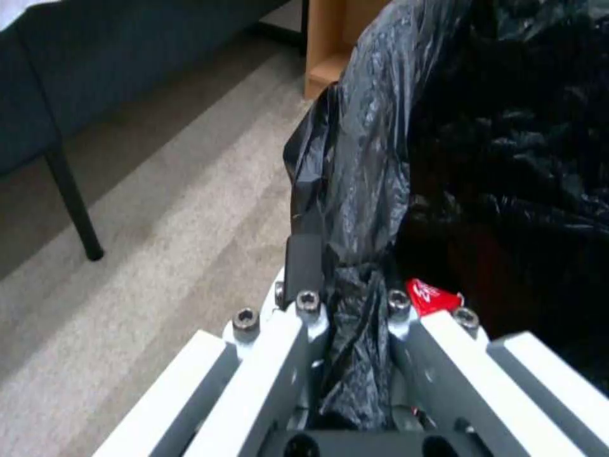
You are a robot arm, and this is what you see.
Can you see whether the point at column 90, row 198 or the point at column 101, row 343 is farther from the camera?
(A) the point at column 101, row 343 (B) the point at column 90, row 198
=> (B)
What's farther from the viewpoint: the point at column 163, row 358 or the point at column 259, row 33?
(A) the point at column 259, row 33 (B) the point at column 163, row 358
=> (A)
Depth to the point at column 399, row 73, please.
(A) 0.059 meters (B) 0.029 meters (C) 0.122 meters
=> (C)
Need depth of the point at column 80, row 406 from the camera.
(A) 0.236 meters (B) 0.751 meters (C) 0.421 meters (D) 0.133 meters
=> (C)
